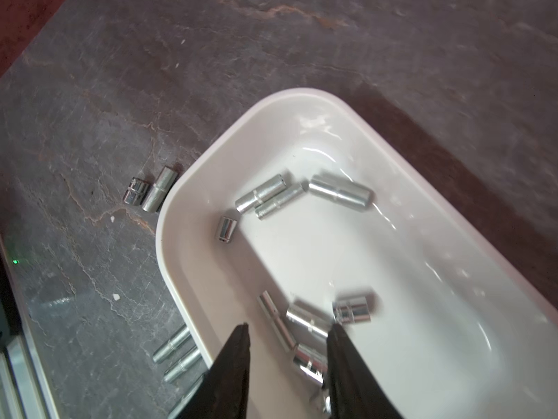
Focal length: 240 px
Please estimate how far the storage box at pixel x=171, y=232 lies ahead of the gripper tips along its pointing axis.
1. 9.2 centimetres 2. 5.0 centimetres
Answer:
1.
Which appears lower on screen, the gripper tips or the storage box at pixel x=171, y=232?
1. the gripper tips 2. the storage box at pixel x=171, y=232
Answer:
1.
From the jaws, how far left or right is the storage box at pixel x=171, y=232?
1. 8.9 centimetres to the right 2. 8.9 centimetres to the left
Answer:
2.
